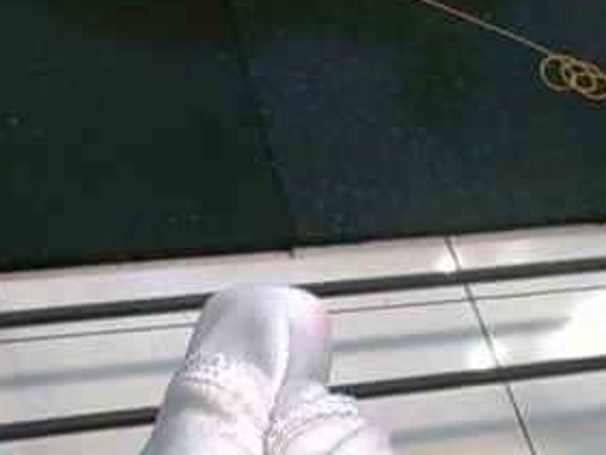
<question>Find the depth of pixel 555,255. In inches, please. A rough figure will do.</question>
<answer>Roughly 40 in.</answer>
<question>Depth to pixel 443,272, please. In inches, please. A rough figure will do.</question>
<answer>Roughly 38 in.</answer>
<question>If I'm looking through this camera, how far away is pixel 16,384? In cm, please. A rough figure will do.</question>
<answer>Roughly 80 cm.</answer>
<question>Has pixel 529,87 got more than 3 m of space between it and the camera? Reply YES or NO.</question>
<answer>NO.</answer>
